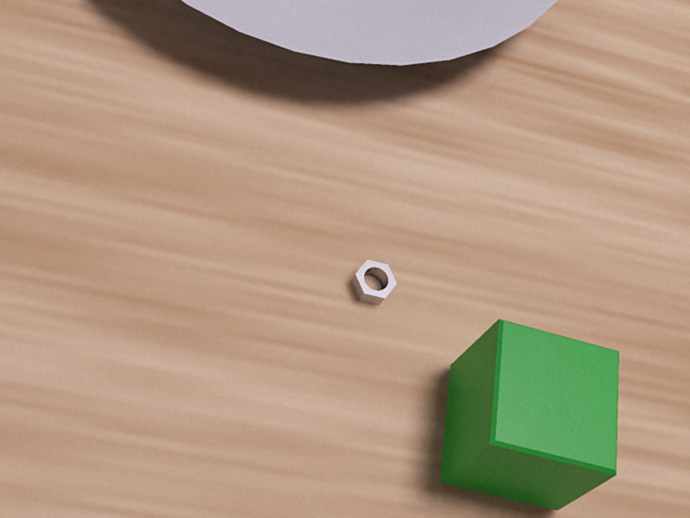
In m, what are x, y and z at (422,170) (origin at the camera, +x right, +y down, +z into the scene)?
(0.021, -0.024, 0.362)

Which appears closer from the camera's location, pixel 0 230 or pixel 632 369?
pixel 0 230

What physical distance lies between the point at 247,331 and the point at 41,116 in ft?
0.24

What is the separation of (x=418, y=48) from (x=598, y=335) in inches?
3.55

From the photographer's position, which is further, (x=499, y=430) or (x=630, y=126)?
(x=630, y=126)

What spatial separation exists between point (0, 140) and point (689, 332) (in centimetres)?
19.0

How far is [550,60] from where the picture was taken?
394mm

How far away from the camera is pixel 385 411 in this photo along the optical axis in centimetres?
32.6

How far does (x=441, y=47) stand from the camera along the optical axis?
1.166 ft

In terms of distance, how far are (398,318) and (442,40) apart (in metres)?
0.08

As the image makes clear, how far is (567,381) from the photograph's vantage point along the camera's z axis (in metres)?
0.31

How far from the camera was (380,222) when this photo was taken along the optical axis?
0.35m

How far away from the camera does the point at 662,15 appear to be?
418mm

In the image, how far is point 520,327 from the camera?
311 mm

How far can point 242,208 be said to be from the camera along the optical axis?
0.34m

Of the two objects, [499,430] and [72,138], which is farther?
[72,138]

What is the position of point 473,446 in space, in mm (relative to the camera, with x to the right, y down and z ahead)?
(30, 43, 306)

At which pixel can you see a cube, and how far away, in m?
[531,416], 0.302 m
